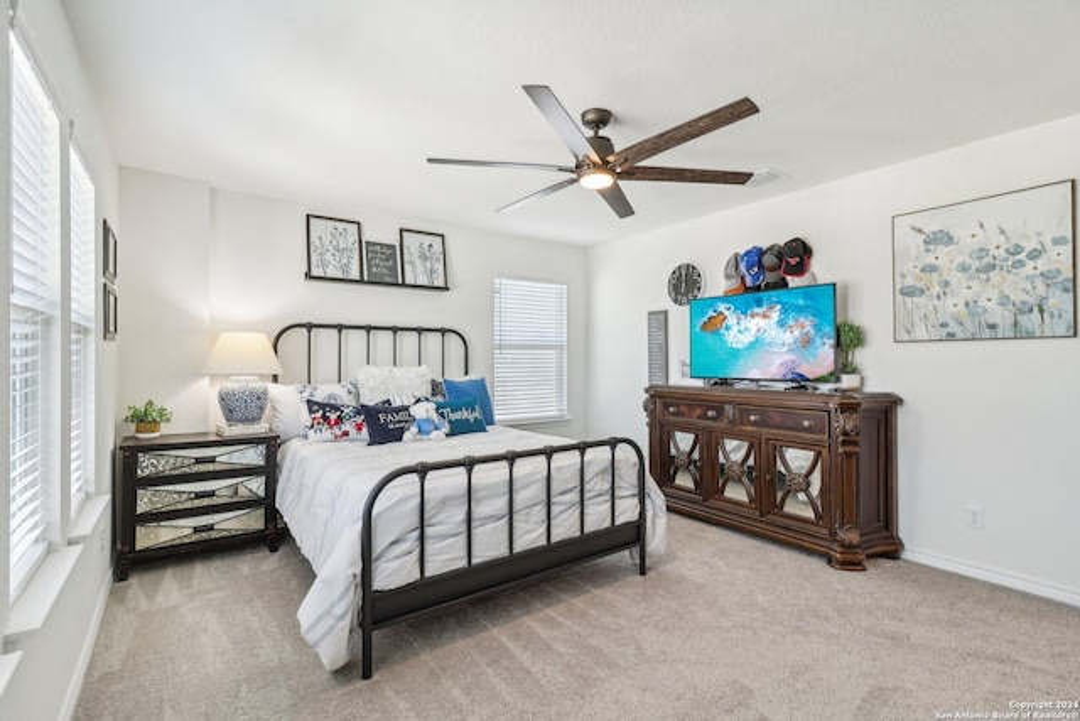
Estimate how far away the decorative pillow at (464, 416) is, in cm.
375.2
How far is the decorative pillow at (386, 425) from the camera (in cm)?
342.8
